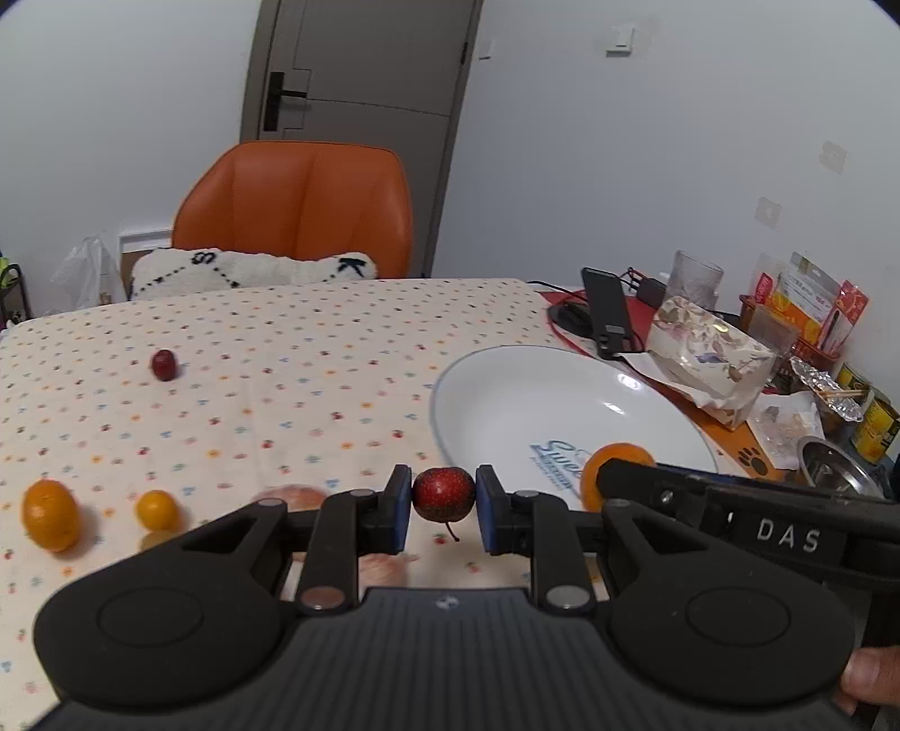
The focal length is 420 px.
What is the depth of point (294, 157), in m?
0.69
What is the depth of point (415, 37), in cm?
124.4
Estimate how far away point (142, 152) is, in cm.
105.1
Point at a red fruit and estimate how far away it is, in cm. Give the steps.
Location: (442, 491)
Opposite edges: (443, 467), (443, 522)
Size in pixels = 522 - 467 = 55 px
Physical size ≈ 2.0 cm
Distance from the camera = focal length * physical size / size in pixels = 420 * 2.0 / 55 = 15.3 cm
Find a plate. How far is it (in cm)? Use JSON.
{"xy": [529, 412], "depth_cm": 31.4}
